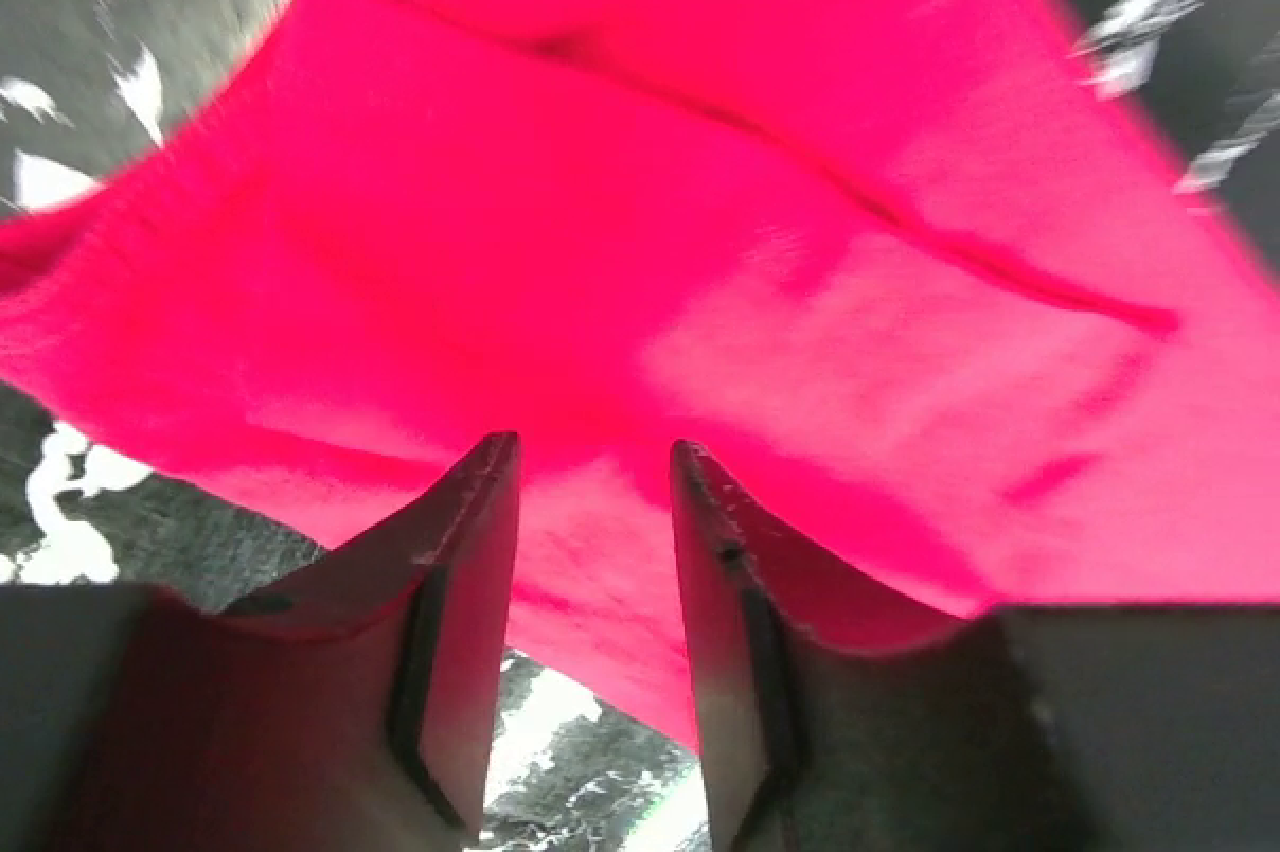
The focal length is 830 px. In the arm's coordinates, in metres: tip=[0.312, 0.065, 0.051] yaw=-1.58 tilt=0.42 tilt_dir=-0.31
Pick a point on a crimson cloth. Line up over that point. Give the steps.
Crimson cloth: pixel (628, 143)
Where the gripper would land: (577, 378)
Offset right in the picture ≈ 0.009 m
Offset up in the picture ≈ 0.050 m
Picture right, in the arm's axes = (cos(yaw), sin(yaw)) = (cos(-1.58), sin(-1.58)) = (-0.009, -1.000)
Picture up, in the arm's axes = (-sin(yaw), cos(yaw)) = (1.000, -0.009)
Move = offset right · picture right + offset up · picture up = 0.009 · (-0.009, -1.000) + 0.050 · (1.000, -0.009) = (0.050, -0.009) m
Goal = tip + move = (0.312, 0.065) + (0.050, -0.009) = (0.362, 0.056) m
Distance to move = √(0.050² + (-0.009)²) = 0.051 m
Lined up before moving (within 0.02 m)? 0.051 ≥ 0.02, so no
